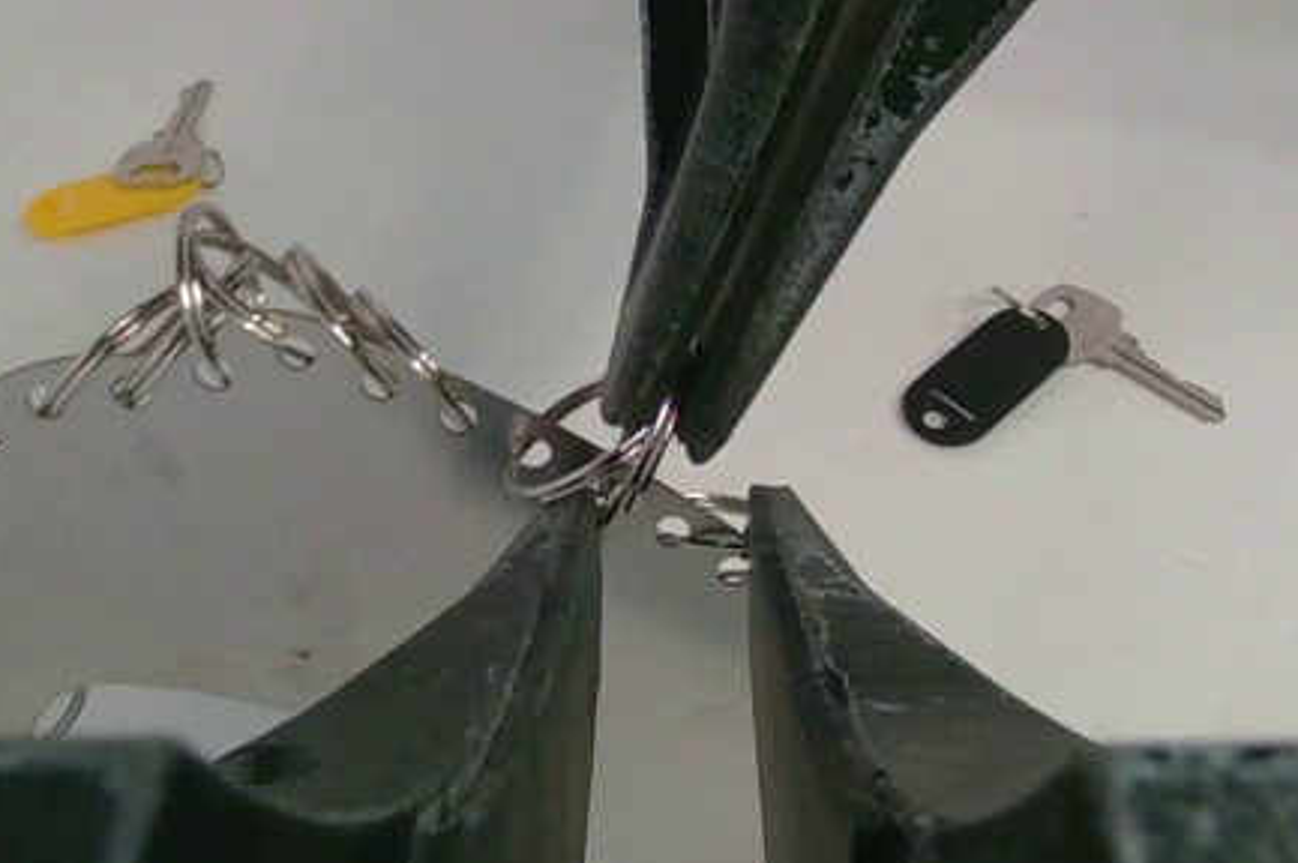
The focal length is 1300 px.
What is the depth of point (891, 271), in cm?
33.6
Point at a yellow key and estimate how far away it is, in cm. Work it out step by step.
Location: (94, 205)
Opposite edges: (25, 221), (199, 177)
Size in pixels = √((199 − 25)² + (221 − 177)²) = 179 px
Real size ≈ 4.8 cm
Distance = focal length × real size / size in pixels = 1300 × 4.8 / 179 = 34.9 cm
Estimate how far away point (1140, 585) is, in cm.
27.3
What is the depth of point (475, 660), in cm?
9.4
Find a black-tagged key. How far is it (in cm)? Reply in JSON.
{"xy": [1011, 355], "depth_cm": 31.3}
